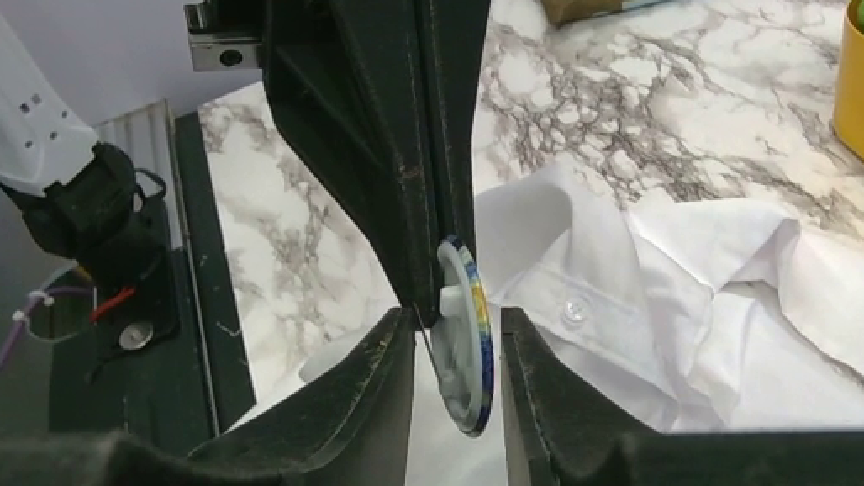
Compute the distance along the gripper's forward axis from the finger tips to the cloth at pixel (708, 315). Close to 0.132 metres.
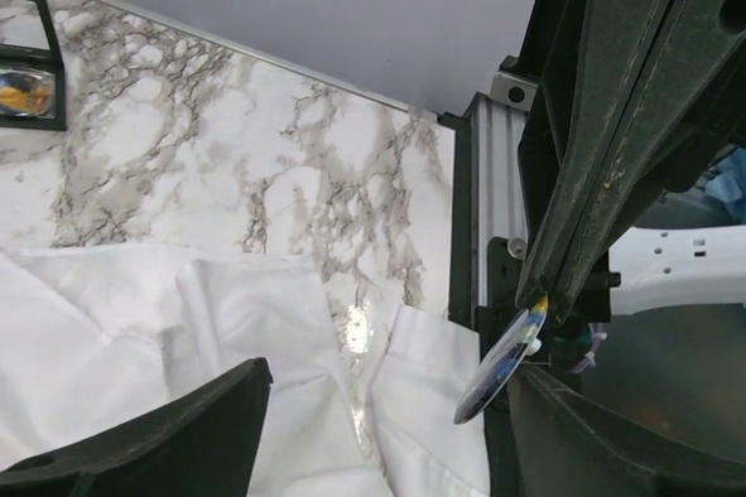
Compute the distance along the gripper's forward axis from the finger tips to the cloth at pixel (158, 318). Close to 0.169 metres.
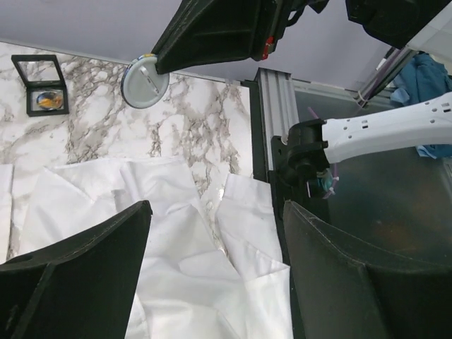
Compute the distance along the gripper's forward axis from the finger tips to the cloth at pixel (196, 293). Close to 0.026 metres.
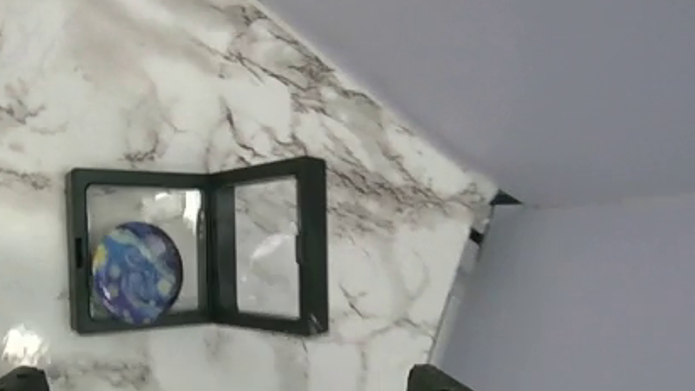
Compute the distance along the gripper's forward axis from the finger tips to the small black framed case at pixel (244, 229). Close to 0.154 metres.
